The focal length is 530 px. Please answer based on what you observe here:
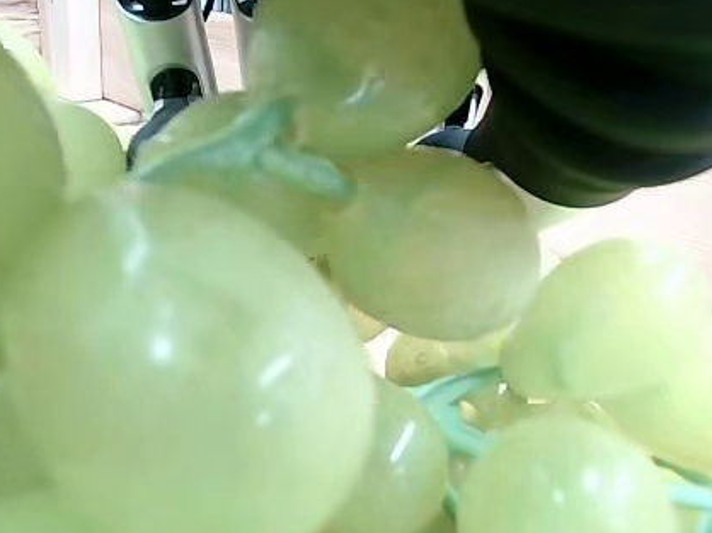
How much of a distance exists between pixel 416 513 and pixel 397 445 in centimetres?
1.0

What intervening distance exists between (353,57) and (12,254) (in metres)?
0.047

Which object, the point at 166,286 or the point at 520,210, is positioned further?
the point at 520,210

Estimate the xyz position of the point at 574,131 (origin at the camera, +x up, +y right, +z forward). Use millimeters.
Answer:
(16, 26, 65)

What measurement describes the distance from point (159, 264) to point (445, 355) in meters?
0.057

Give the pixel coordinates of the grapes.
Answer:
(196, 370)

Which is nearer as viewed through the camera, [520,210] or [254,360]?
[254,360]

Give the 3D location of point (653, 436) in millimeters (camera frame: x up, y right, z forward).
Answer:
(-26, 45, 81)

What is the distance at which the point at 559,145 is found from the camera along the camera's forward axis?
0.223ft

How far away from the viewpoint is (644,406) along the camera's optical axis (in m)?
0.080

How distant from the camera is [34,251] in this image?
62 millimetres

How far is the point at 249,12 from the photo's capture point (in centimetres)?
11.2

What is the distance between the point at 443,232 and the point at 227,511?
45 millimetres

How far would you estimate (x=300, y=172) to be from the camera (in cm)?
7.4

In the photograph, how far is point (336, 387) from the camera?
0.065 m

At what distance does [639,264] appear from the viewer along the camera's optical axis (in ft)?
0.255

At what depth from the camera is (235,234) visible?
0.065 meters
